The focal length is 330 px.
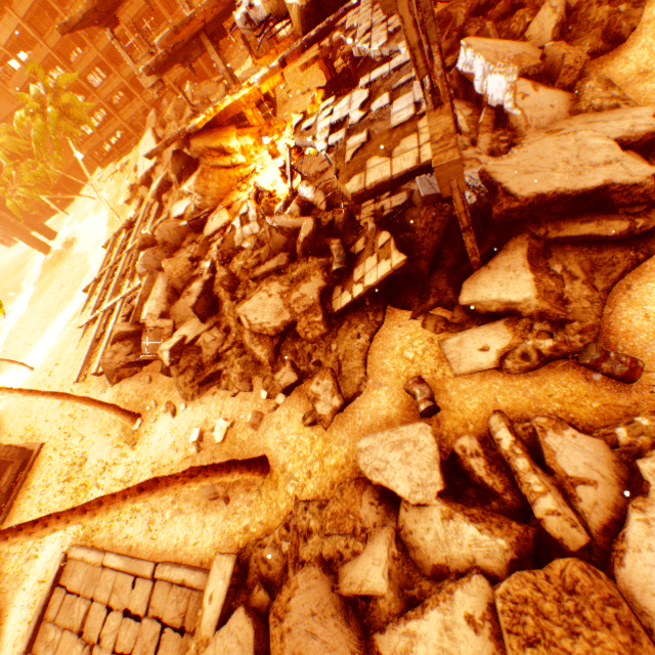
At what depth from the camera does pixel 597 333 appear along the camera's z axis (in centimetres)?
710

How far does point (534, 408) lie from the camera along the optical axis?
22.6ft

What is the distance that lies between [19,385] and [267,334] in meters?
35.0

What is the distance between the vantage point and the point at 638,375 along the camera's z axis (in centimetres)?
635

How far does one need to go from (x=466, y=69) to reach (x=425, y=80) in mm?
6182

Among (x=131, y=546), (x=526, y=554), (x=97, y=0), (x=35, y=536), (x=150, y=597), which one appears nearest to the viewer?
(x=526, y=554)

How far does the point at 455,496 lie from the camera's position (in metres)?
6.32

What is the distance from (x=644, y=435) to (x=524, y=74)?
10.5 m

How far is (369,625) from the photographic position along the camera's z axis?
18.6 ft

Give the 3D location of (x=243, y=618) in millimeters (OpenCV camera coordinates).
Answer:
(-1700, 5862, 6594)

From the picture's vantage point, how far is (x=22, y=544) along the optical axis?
14320 mm

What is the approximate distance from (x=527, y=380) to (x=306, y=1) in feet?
25.2

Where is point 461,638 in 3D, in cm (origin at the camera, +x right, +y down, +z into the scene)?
(194, 450, 475)

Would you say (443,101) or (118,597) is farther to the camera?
(118,597)

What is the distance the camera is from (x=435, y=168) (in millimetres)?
5785

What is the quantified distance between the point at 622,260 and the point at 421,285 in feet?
14.6

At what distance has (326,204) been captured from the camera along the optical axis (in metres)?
12.4

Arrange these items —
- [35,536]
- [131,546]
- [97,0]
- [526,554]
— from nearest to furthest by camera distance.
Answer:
[526,554] → [35,536] → [131,546] → [97,0]

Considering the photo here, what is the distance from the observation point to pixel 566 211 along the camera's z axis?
7.35 meters

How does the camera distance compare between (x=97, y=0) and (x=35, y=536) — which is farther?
(x=97, y=0)

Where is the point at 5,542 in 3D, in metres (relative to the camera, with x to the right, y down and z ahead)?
(-5.79, 3.87, 5.89)

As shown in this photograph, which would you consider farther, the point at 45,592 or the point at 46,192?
the point at 46,192

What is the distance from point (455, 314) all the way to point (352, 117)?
5.74m
